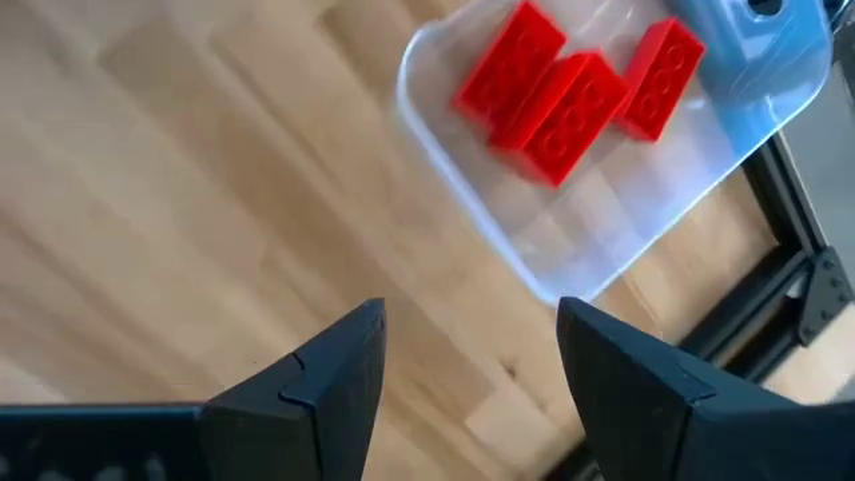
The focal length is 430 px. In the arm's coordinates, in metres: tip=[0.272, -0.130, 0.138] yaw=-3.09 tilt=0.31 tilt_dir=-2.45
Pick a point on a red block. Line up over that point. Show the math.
Red block: pixel (669, 52)
Going straight down, the gripper lands at: (389, 229)
Gap right in the image ~ 0.165 m
Gap up in the image ~ 0.104 m
Image right, in the arm's axes = (cos(yaw), sin(yaw)) = (cos(-3.09), sin(-3.09)) = (-0.999, -0.052)
Image up, in the arm's axes = (-sin(yaw), cos(yaw)) = (0.052, -0.999)
Move = gap right * image right + gap up * image up = 0.165 * (-0.999, -0.052) + 0.104 * (0.052, -0.999) = (-0.159, -0.112) m
Goal = tip + move = (0.272, -0.130) + (-0.159, -0.112) = (0.113, -0.242) m
Length of the move = sqrt((-0.159)**2 + (-0.112)**2) = 0.194 m
Lined up before the move (within 0.02 m)? 0.194 >= 0.02, so no
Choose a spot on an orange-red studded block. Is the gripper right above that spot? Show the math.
Orange-red studded block: pixel (577, 99)
Going straight down, the gripper lands at: (389, 229)
Gap right in the image ~ 0.090 m
Gap up in the image ~ 0.070 m
Image right, in the arm's axes = (cos(yaw), sin(yaw)) = (cos(-3.09), sin(-3.09)) = (-0.999, -0.052)
Image up, in the arm's axes = (-sin(yaw), cos(yaw)) = (0.052, -0.999)
Move = gap right * image right + gap up * image up = 0.090 * (-0.999, -0.052) + 0.070 * (0.052, -0.999) = (-0.086, -0.075) m
Goal = tip + move = (0.272, -0.130) + (-0.086, -0.075) = (0.186, -0.205) m
Length of the move = sqrt((-0.086)**2 + (-0.075)**2) = 0.114 m
Lined up (within 0.02 m)? 0.114 >= 0.02, so no
